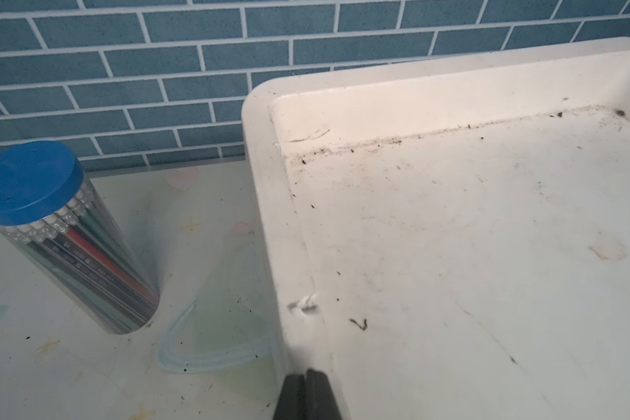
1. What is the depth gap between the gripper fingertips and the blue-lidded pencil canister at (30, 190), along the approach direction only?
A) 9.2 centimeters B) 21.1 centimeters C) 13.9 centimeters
C
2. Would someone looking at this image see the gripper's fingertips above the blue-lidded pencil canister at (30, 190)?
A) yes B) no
B
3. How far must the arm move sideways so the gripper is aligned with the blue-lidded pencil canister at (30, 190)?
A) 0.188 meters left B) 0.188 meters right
A
